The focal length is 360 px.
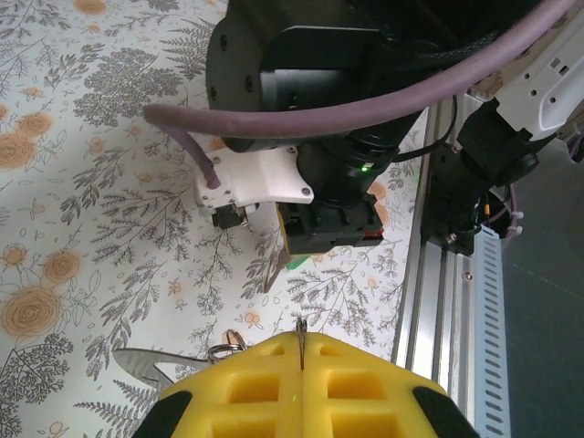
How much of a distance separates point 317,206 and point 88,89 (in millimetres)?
349

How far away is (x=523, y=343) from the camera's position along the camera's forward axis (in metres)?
0.405

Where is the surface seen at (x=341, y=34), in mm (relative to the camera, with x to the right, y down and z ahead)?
(18, -71, 135)

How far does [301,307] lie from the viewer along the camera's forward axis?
0.351 meters

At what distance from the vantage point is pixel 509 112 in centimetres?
36.9

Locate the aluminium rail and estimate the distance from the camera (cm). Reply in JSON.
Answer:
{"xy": [439, 301], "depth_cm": 40.4}

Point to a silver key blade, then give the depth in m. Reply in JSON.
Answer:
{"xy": [146, 363], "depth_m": 0.286}

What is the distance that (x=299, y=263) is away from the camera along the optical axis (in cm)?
36.6

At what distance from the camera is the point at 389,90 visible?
15.2cm

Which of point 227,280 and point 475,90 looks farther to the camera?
point 475,90

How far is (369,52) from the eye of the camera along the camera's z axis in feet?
0.481

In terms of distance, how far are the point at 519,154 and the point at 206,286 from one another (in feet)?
1.159

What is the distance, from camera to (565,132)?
695mm

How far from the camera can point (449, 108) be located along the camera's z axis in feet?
2.099

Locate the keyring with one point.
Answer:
(299,328)

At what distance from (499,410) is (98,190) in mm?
459

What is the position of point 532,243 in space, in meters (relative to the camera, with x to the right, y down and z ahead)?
(0.340, 0.034, 0.504)

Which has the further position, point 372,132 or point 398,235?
point 398,235

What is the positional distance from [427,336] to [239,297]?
0.664ft

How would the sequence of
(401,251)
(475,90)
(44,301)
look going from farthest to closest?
1. (475,90)
2. (401,251)
3. (44,301)
